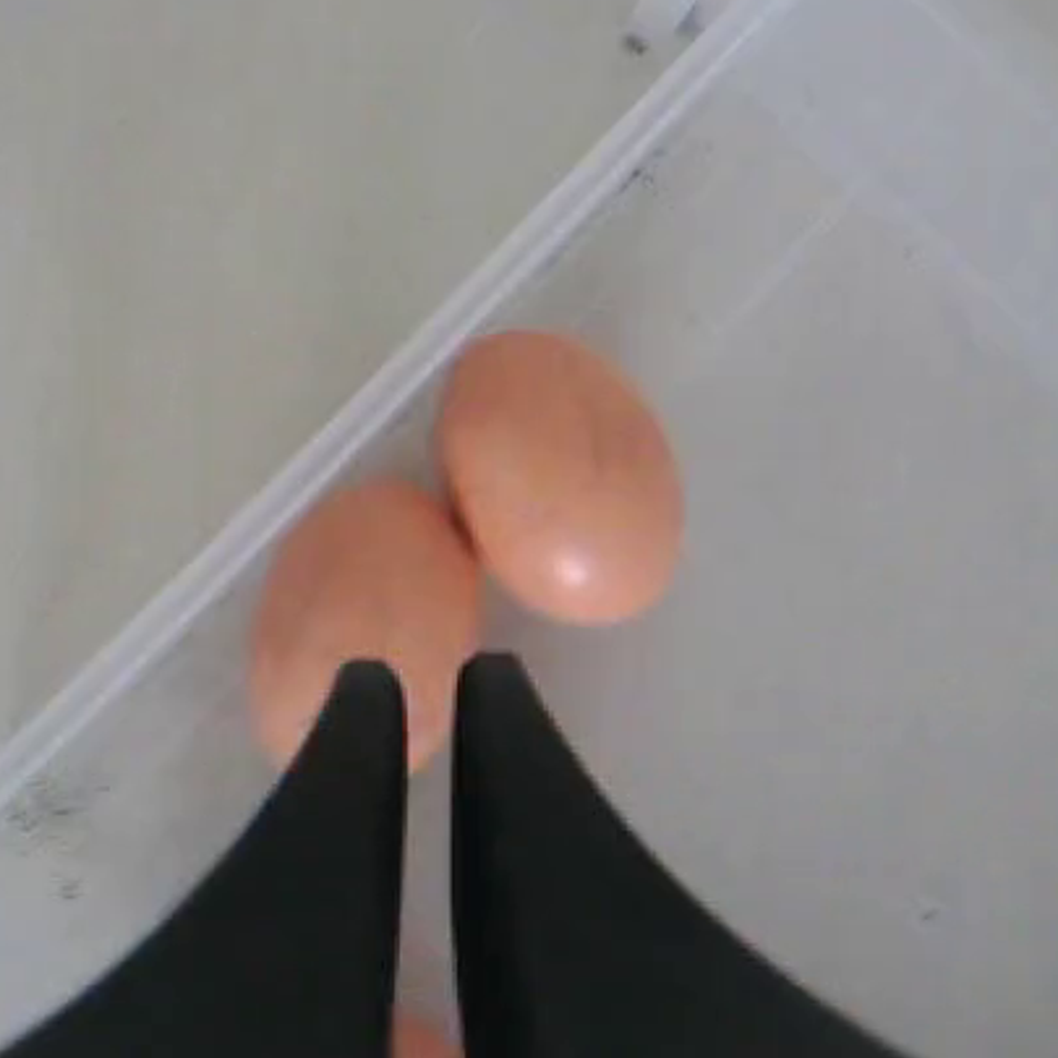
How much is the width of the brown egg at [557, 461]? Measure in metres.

0.040 m

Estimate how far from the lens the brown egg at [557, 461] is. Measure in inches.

9.2 in

